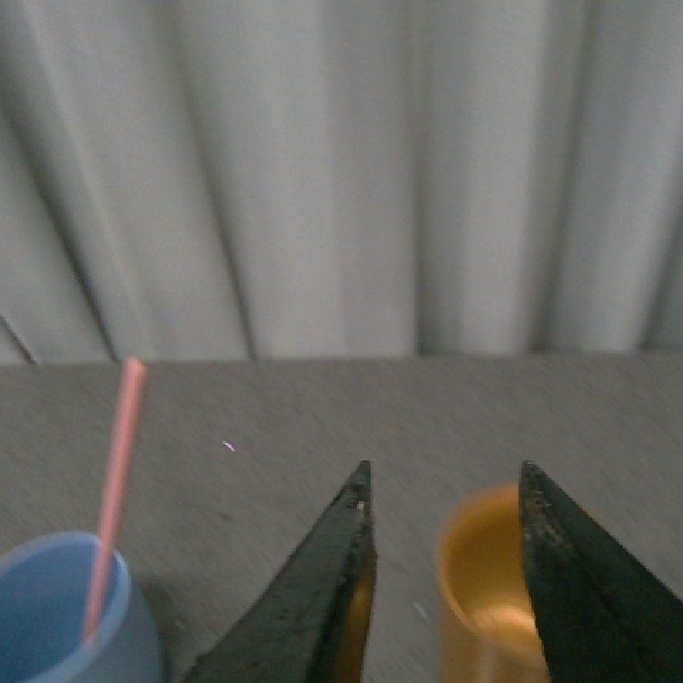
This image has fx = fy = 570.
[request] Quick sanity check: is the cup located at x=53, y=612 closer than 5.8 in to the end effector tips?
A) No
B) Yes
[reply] A)
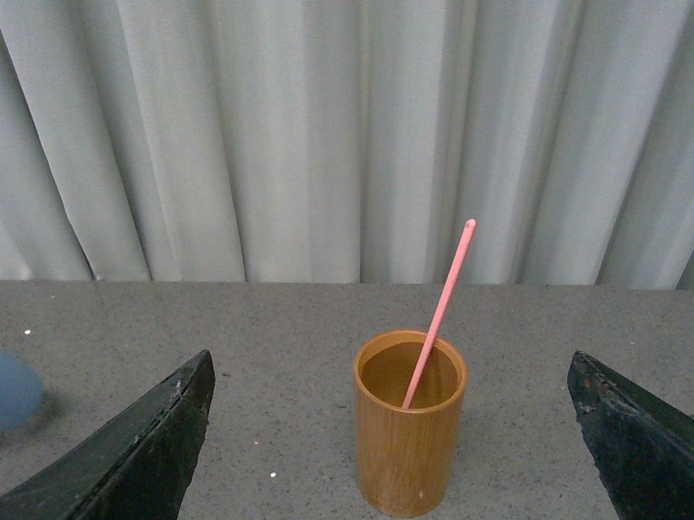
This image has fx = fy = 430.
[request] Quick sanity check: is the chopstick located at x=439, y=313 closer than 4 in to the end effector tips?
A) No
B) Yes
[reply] A)
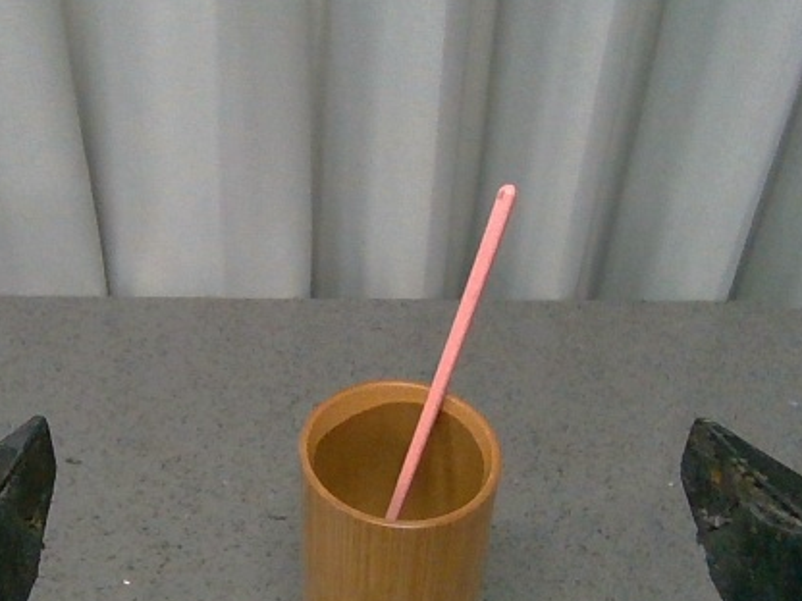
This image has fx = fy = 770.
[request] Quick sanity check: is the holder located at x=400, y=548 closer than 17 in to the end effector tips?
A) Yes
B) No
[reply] A)
